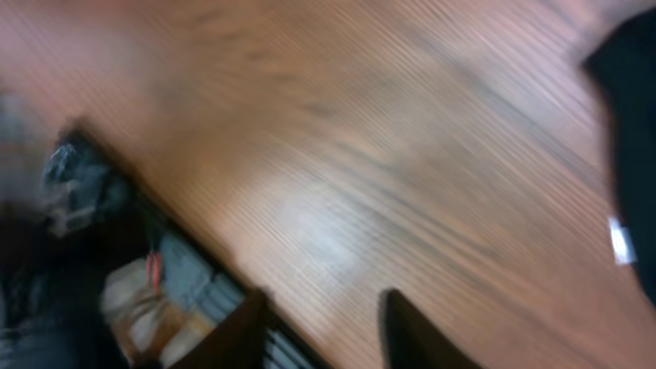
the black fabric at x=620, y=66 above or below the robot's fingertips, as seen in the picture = above
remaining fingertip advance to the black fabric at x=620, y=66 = 0.153m
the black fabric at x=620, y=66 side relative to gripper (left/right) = right
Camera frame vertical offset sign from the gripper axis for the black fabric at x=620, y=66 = up
